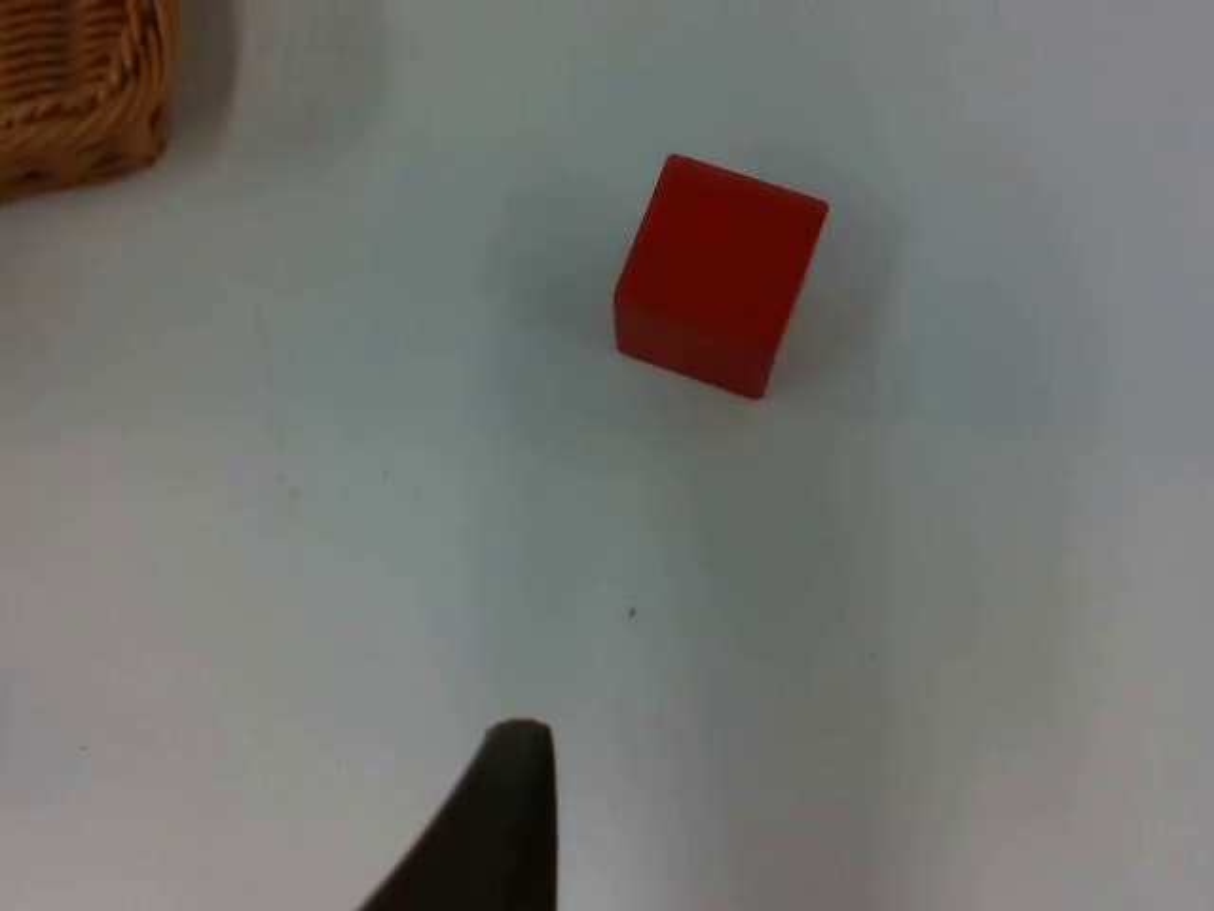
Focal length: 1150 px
Prompt: In the real world, how wide is the red cube?
a) 0.026 m
b) 0.049 m
Response: b) 0.049 m

Prompt: The red cube — depth?
a) 0.808 m
b) 0.329 m
c) 0.516 m
Response: b) 0.329 m

